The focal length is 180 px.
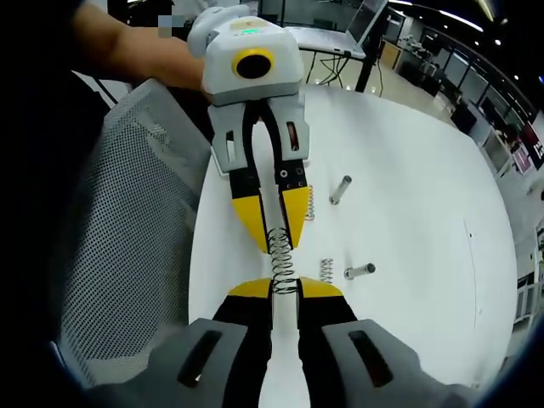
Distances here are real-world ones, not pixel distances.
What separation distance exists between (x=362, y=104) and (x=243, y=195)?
0.480m

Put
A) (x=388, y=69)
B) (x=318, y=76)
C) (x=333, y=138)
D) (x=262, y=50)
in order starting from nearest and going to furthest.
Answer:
(x=262, y=50) < (x=333, y=138) < (x=318, y=76) < (x=388, y=69)

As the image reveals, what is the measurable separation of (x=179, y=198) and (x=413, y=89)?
4714mm

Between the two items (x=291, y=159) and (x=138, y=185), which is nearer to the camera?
(x=291, y=159)

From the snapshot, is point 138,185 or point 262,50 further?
point 138,185

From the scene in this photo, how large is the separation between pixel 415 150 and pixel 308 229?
1.205ft

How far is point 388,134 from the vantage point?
1.198 feet

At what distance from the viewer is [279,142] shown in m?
0.138

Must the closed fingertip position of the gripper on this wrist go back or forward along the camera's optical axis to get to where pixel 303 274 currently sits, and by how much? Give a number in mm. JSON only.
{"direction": "forward", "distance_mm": 86}

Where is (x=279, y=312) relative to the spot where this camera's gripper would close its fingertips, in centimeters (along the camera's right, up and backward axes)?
(-0.3, -7.1, -6.2)

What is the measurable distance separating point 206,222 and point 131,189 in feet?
0.384

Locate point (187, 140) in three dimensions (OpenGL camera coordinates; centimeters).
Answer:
(-15.3, 10.4, -26.4)

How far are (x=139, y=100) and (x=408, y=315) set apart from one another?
0.490m

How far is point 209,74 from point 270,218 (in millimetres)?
194

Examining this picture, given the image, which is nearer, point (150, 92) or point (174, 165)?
point (150, 92)

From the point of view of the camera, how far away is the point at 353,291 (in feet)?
0.657

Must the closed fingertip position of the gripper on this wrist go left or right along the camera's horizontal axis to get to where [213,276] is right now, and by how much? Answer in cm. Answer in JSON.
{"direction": "left", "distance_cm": 8.6}

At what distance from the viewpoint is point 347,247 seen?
231 millimetres

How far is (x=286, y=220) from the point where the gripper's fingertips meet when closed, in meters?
0.049

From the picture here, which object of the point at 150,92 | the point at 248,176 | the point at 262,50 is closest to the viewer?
the point at 262,50

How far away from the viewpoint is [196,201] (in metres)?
0.296

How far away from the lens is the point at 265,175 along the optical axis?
28.3 centimetres

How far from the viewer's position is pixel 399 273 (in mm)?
211

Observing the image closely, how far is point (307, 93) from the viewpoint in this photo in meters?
0.425

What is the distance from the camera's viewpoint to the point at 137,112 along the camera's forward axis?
0.530 ft

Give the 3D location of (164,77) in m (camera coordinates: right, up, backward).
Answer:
(-0.161, 0.176, -0.170)

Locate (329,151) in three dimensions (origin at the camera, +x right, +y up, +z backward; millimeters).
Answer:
(95, 93, -317)
